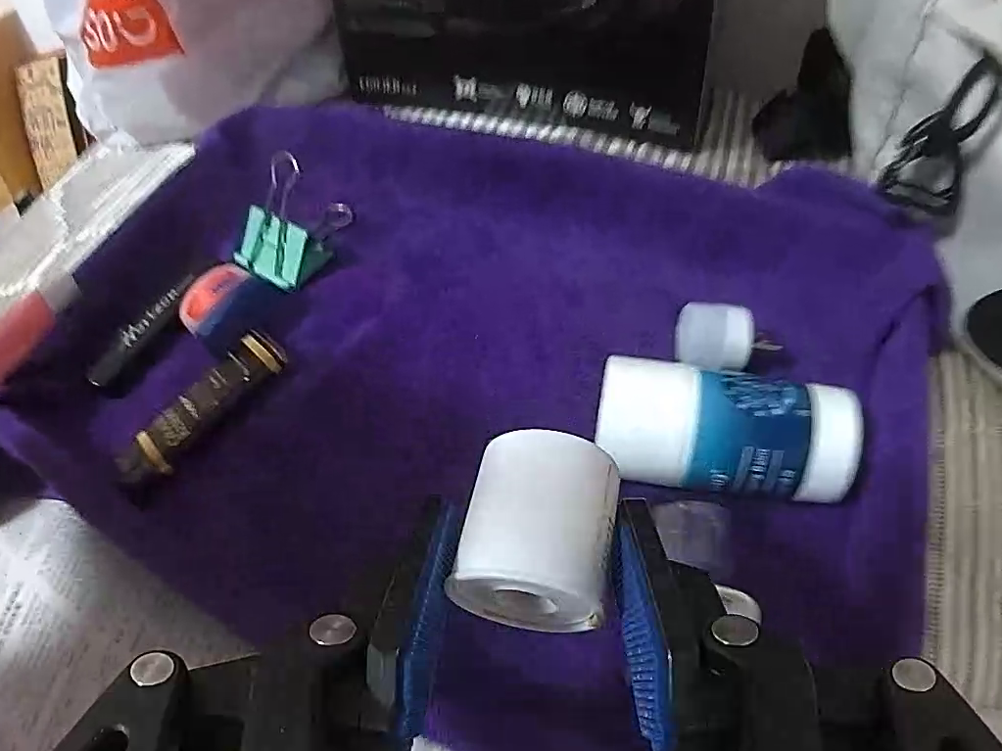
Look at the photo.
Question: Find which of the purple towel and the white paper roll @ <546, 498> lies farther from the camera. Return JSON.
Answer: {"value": "purple towel"}

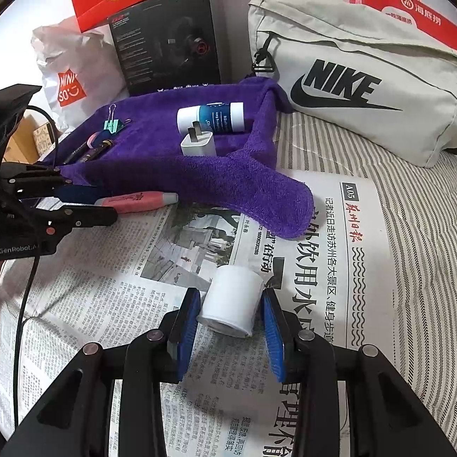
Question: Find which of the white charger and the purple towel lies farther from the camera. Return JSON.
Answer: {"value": "white charger"}

